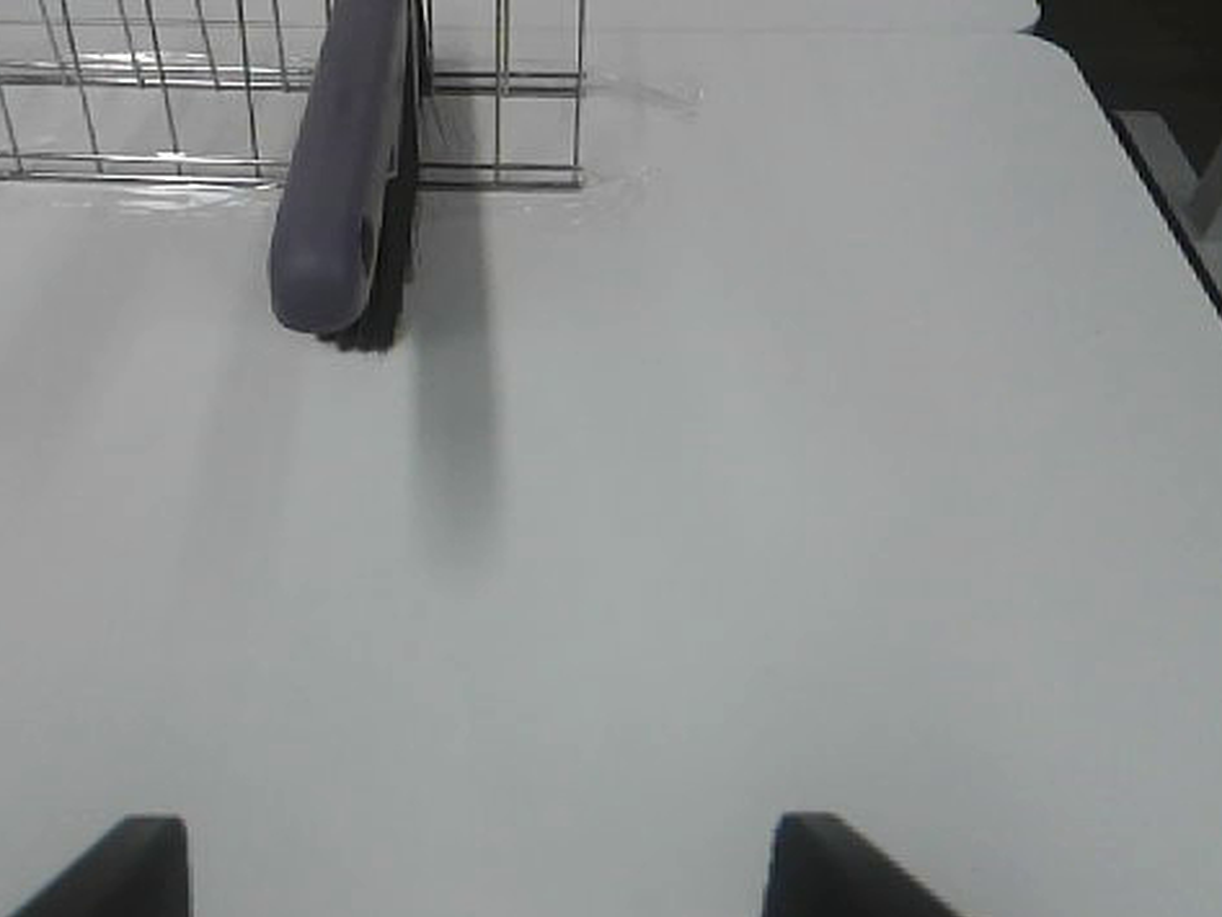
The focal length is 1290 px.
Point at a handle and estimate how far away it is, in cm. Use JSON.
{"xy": [324, 251], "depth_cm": 34.9}
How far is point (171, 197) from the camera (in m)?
0.59
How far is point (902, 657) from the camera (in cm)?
43.6
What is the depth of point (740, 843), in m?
0.39
